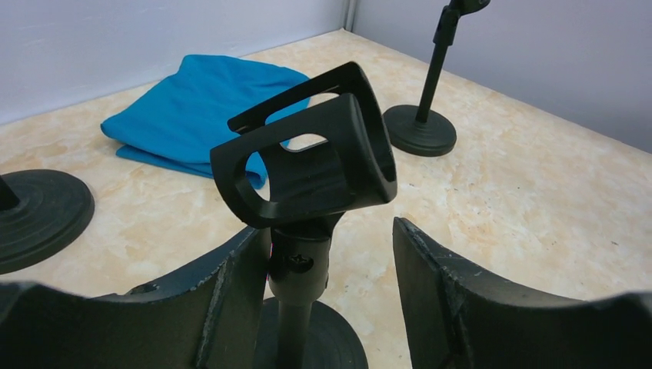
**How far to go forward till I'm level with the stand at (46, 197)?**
0.100 m

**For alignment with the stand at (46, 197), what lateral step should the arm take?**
0.257 m to the left

